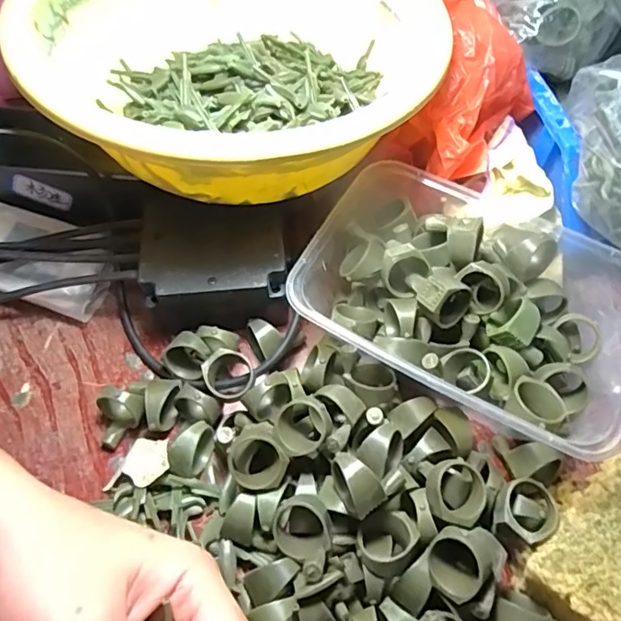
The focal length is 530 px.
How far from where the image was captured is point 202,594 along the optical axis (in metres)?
0.20

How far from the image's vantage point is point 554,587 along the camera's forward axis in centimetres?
22.3

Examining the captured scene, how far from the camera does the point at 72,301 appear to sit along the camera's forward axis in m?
0.32

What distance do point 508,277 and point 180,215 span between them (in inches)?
7.20

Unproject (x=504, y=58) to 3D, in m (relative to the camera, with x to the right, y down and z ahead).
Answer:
(0.105, -0.136, 0.271)

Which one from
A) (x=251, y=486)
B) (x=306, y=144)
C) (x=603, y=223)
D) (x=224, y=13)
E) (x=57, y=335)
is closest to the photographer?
(x=306, y=144)

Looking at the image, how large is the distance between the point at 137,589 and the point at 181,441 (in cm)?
7.7

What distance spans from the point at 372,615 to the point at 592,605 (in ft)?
0.29

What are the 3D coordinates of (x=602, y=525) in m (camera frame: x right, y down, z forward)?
(0.127, 0.093, 0.232)

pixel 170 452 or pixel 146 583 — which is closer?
pixel 146 583

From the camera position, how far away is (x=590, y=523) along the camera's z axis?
0.23 m

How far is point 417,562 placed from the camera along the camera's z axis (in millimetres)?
239

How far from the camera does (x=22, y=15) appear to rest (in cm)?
25.7

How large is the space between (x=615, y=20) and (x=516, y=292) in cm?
18.8

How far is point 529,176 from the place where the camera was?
0.29 m

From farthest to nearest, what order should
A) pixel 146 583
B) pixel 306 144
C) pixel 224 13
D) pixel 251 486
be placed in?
pixel 224 13 → pixel 251 486 → pixel 306 144 → pixel 146 583

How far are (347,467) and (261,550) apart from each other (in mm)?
61

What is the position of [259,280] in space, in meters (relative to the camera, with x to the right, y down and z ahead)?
(-0.027, -0.016, 0.278)

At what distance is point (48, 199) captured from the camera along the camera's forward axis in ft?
1.10

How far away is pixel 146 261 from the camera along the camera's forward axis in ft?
0.94

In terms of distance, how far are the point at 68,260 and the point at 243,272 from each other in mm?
106

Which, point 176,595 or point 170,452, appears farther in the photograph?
point 170,452

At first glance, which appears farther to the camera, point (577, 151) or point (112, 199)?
point (112, 199)
